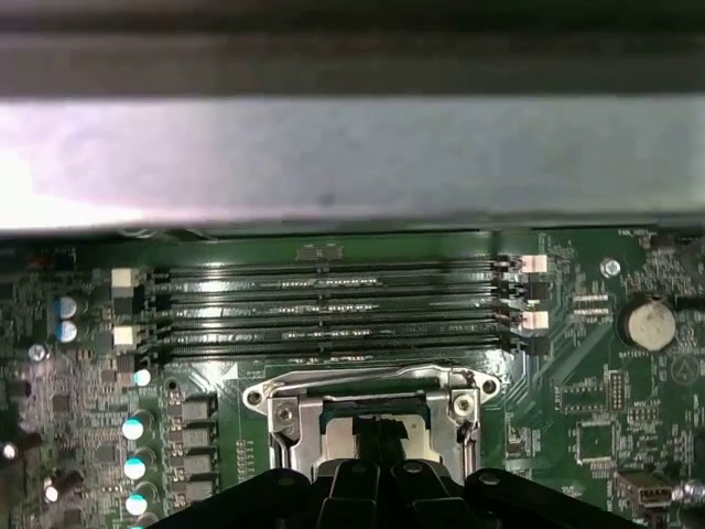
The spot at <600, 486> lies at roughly 183 mm from the camera.
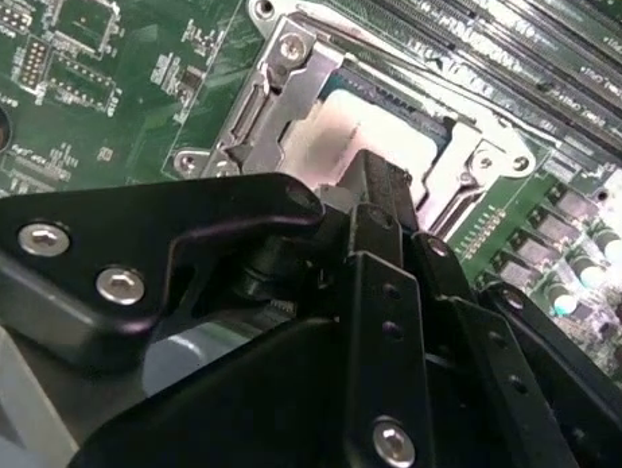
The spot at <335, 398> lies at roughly 71 mm from the camera.
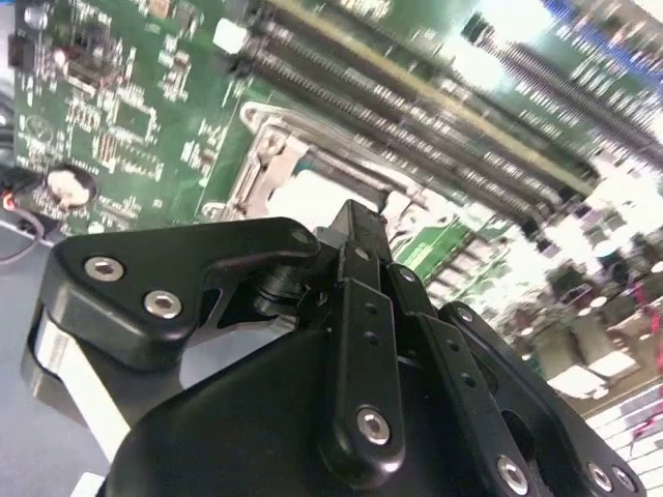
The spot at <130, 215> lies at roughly 213 mm from the camera.
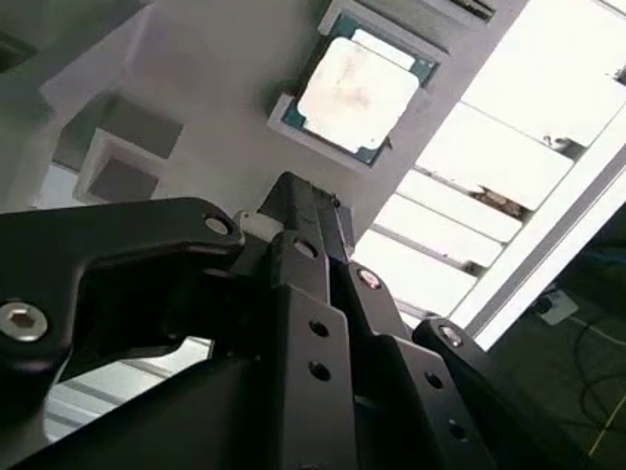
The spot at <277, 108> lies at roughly 263 mm from the camera.
